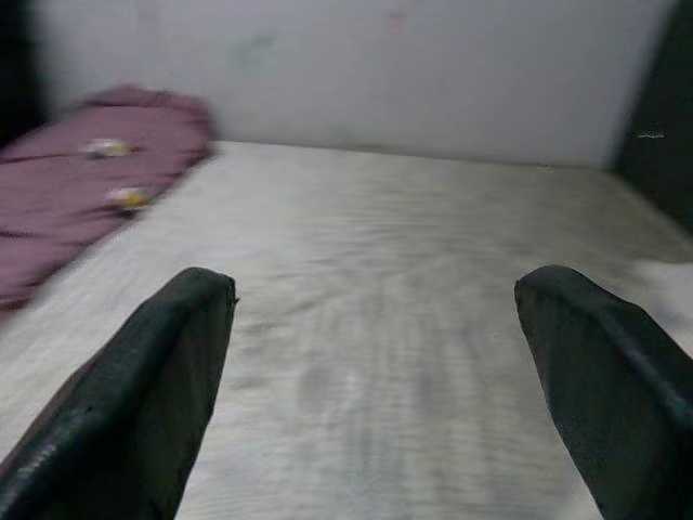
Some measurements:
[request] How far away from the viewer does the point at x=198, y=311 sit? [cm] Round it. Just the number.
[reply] 8
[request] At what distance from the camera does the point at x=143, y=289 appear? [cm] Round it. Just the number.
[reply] 72
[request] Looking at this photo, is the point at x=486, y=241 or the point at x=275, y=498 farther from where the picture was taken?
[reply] point at x=486, y=241
